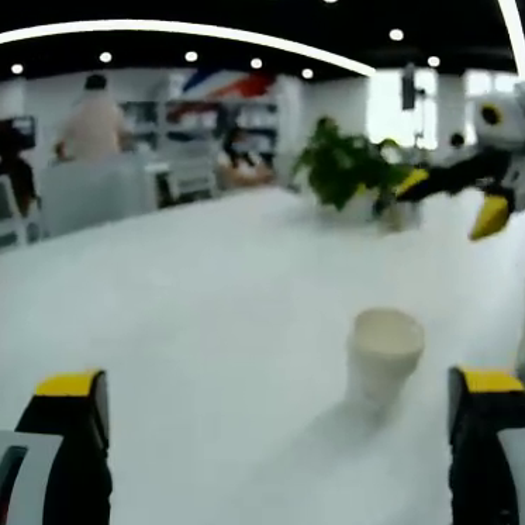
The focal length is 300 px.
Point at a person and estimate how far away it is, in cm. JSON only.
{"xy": [92, 124], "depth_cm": 190.0}
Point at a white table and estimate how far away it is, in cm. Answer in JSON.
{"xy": [183, 307], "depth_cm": 49.6}
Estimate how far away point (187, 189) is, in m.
2.94
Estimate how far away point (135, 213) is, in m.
1.09
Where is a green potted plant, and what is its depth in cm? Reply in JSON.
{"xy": [345, 166], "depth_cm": 77.5}
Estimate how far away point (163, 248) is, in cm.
76.0
